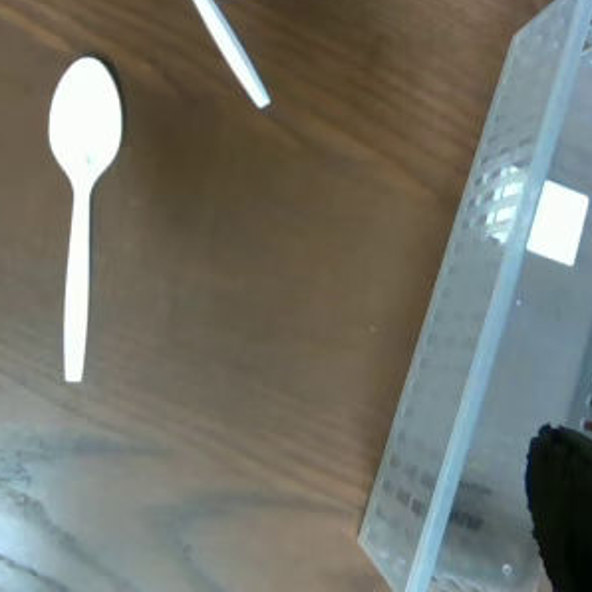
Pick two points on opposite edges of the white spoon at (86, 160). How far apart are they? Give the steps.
Physical size ≈ 15.3 cm
Endpoints: (86, 58), (86, 344)
Apparent size = 344 - 58 = 286 px
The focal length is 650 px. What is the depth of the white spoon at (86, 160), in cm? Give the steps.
Depth = focal length * physical size / apparent size = 650 * 15.3 / 286 = 34.8 cm
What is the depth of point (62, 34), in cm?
35.4
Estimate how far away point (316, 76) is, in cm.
37.5
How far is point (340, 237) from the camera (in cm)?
36.7
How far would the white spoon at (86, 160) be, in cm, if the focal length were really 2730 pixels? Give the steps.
Depth = focal length * physical size / apparent size = 2730 * 15.3 / 286 = 146.0 cm
